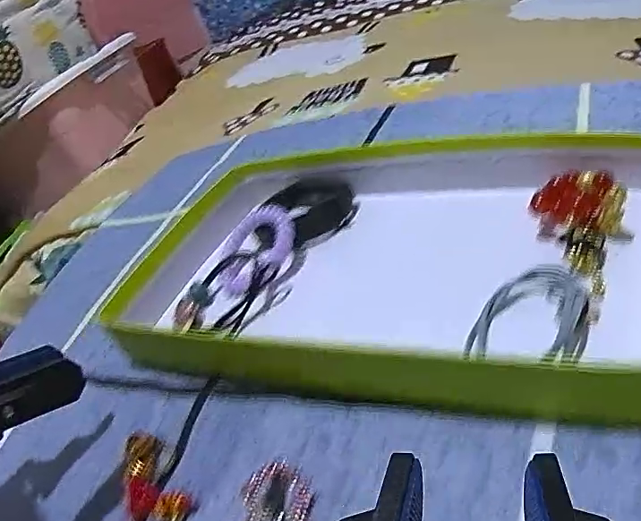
Q: Is pixel (494, 463) nearer to the camera than the red-and-gold knotted charm seen at (155, 495), or the other way round?
A: Pixel (494, 463)
Q: Between pixel (494, 463) and the red-and-gold knotted charm seen at (155, 495), what's the distance (cm)?
A: About 14 cm
Q: How far would I have to move to get from pixel (87, 421) to pixel (310, 38) in a straight line (cm)?
A: About 103 cm
Q: Is pixel (264, 104) nearer to the camera than pixel (361, 464), or the other way round?
A: Pixel (361, 464)
Q: Depth of pixel (310, 38) from the viewer (cm)?
A: About 113 cm
Q: Could you estimate how far pixel (626, 274) is from the camera (cm)?
A: About 21 cm
